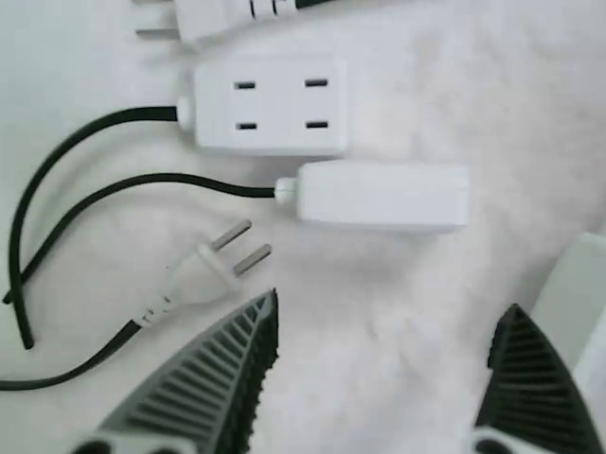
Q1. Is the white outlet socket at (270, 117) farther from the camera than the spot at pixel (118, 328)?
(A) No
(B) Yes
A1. A

